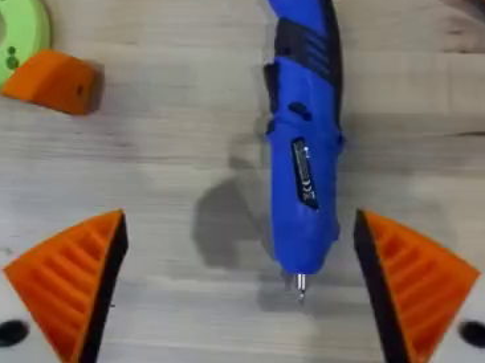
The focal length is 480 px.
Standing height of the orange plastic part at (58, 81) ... 9 cm
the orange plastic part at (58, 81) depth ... 32 cm
